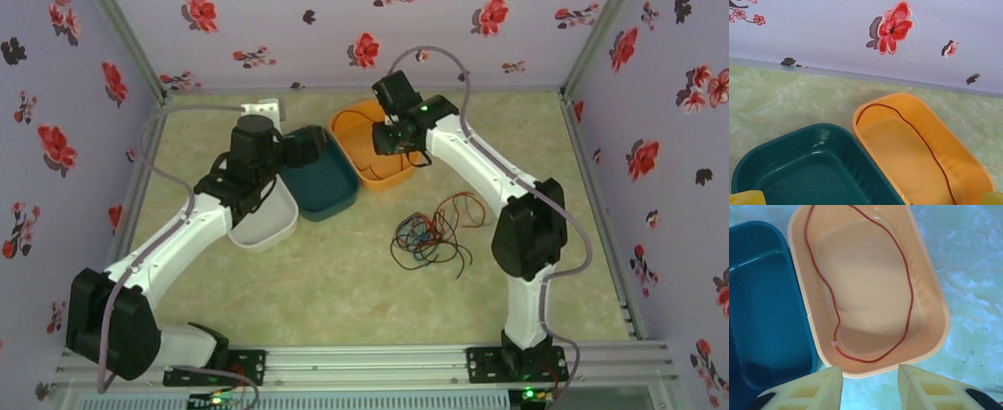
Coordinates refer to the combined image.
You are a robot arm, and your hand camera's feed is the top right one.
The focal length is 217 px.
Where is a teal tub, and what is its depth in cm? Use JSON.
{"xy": [777, 161], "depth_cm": 30.8}
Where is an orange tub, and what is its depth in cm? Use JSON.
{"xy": [969, 172], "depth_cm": 37.7}
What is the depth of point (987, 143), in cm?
49.9
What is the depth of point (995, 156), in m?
0.481
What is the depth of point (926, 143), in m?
0.428
